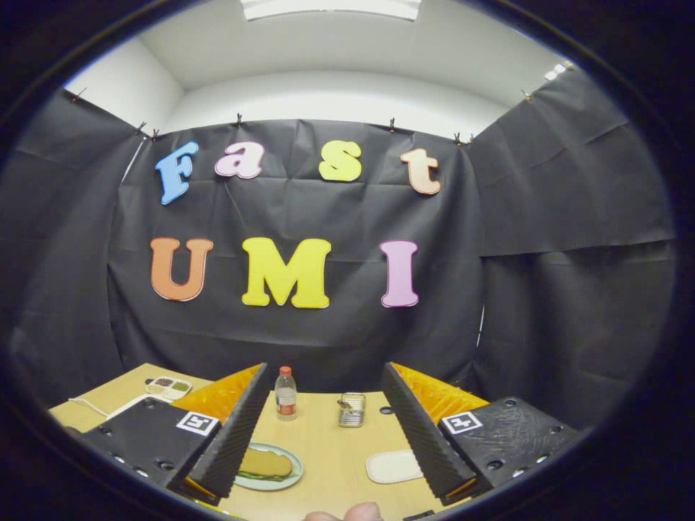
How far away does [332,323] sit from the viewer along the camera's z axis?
2.982 feet

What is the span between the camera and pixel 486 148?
84.3 centimetres

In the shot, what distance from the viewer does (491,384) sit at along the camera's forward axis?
733mm

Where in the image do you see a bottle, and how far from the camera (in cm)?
[286,394], 53.4 cm

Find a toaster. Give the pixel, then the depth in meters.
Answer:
(352,409), 0.566 meters

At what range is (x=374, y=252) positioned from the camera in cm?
96.0

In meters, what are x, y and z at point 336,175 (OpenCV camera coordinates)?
(-0.044, -0.431, 0.968)

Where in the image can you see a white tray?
(394, 467)

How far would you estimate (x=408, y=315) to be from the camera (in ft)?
3.134

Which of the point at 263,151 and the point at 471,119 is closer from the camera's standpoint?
the point at 263,151

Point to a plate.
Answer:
[296, 472]

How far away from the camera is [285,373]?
0.551m

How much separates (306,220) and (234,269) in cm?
37.9

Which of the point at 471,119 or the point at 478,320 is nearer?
the point at 478,320

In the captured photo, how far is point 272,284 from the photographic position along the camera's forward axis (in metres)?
0.898

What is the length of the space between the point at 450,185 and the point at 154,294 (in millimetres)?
1499

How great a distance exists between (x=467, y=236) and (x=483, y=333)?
51.9cm

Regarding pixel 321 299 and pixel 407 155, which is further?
pixel 407 155

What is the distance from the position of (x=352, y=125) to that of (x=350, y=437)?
1.453m

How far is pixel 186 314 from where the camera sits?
79.9cm

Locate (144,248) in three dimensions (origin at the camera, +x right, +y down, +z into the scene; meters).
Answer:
(-0.925, -0.070, 0.762)
